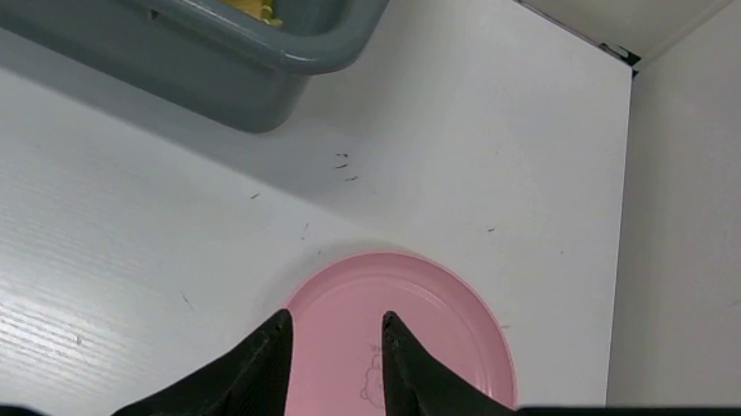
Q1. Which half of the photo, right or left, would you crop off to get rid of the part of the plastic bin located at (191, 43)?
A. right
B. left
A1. B. left

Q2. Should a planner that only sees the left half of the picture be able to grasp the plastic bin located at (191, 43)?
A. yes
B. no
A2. A. yes

